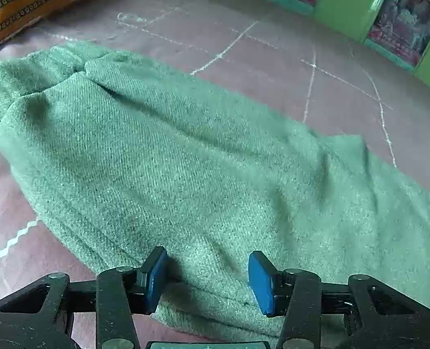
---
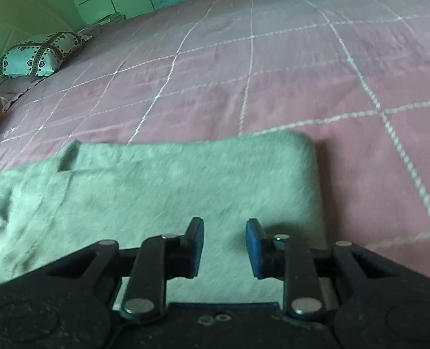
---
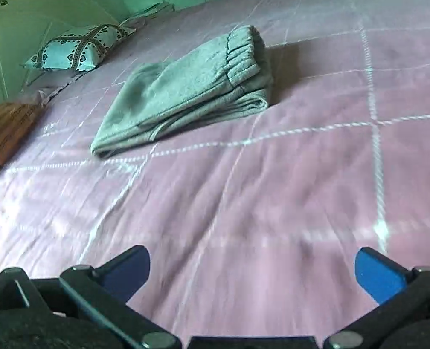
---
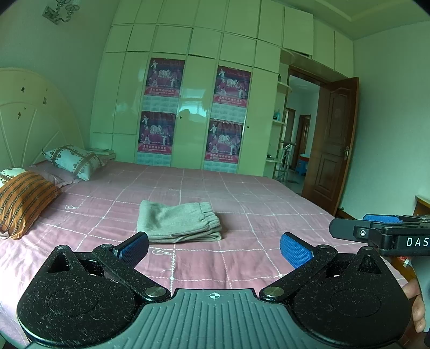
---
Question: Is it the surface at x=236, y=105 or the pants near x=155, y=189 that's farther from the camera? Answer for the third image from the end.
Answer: Farther: the surface at x=236, y=105

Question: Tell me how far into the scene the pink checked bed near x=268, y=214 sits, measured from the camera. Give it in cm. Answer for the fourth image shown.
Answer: Somewhere near 94.6 centimeters.

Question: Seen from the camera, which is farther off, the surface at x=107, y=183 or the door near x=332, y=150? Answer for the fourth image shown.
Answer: It would be the door near x=332, y=150.

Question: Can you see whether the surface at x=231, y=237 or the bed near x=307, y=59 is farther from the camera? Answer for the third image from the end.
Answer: The bed near x=307, y=59 is farther.

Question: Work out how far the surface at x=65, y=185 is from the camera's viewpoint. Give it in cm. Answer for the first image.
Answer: It's about 13.8 centimeters away.

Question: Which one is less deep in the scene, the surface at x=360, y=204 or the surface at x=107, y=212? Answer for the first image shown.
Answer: The surface at x=107, y=212 is nearer the lens.

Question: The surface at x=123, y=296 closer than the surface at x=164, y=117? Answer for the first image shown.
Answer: yes

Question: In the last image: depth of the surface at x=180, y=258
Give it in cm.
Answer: 55.2 centimeters, roughly.

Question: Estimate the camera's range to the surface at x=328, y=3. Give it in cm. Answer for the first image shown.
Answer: Roughly 155.8 centimeters.

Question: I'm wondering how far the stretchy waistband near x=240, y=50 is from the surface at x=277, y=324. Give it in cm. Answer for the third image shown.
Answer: That's roughly 39.6 centimeters.

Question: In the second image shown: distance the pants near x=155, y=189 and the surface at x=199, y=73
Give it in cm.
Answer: Approximately 26.4 centimeters.

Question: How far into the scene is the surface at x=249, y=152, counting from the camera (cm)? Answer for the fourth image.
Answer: Roughly 230.2 centimeters from the viewpoint.

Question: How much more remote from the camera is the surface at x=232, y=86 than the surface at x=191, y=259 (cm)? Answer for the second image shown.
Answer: 28.6 centimeters, approximately.

